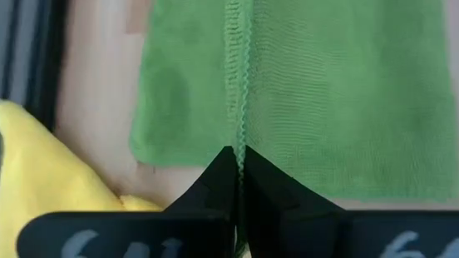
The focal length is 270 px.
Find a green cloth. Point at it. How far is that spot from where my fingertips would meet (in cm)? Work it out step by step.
Where the fingertips would meet: at (234, 158), depth ≈ 11.0 cm
Green cloth: at (346, 113), depth ≈ 17.0 cm
Ahead = object depth - fingertip depth = 17.0 - 11.0 = 6.0 cm
Right of the fingertips ≈ 7.6 cm
Down from the fingertips ≈ -1.7 cm
Straight-line distance = sqrt(ahead^2 + right^2 + down^2) = sqrt(6.0^2 + 7.6^2 + (-1.7)^2) = 9.8 cm
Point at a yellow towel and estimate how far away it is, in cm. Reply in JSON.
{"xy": [46, 182], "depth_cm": 21.0}
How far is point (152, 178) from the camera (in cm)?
21.2
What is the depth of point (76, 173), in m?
0.210
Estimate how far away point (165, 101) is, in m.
0.211
